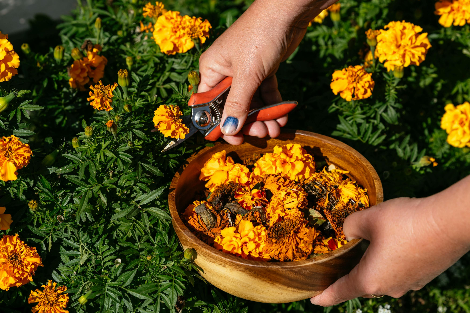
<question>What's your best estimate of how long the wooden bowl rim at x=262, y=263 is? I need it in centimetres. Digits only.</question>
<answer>22.7</answer>
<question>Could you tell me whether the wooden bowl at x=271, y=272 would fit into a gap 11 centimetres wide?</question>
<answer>No.</answer>
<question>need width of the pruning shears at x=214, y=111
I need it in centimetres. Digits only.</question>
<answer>6.2</answer>
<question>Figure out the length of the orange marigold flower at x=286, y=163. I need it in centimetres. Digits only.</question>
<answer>7.4</answer>
